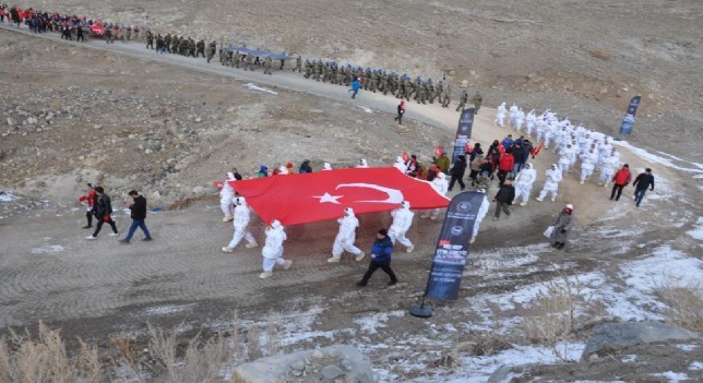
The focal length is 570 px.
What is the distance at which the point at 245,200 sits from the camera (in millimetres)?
13069

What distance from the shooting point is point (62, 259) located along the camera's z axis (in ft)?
40.7

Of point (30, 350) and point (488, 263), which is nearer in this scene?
point (30, 350)

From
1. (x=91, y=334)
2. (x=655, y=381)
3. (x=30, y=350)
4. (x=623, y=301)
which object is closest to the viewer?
(x=655, y=381)

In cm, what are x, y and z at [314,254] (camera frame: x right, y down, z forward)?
(-85, 147, 1322)

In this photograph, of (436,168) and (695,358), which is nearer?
(695,358)

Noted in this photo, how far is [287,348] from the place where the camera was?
31.0 ft

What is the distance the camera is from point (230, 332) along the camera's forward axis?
9.69 meters

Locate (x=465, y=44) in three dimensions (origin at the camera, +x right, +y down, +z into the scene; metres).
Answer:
(7.85, -10.14, 39.12)

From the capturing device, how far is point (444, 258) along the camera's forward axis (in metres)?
11.0

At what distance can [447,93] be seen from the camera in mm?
29414

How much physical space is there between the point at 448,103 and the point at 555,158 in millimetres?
7892

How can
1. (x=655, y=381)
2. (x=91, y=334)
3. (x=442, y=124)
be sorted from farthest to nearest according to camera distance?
(x=442, y=124) > (x=91, y=334) > (x=655, y=381)

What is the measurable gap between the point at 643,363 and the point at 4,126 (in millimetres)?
21478

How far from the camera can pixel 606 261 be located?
1385 centimetres

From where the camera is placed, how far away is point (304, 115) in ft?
75.6

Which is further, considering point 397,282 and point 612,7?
point 612,7

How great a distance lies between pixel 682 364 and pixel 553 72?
32.4m

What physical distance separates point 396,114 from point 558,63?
16849 mm

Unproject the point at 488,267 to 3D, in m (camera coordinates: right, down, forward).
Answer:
(3.19, 1.78, 13.23)

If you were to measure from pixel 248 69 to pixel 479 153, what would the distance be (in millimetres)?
16609

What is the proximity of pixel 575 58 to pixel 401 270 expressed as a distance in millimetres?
30382

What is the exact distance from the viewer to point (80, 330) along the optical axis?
9775mm
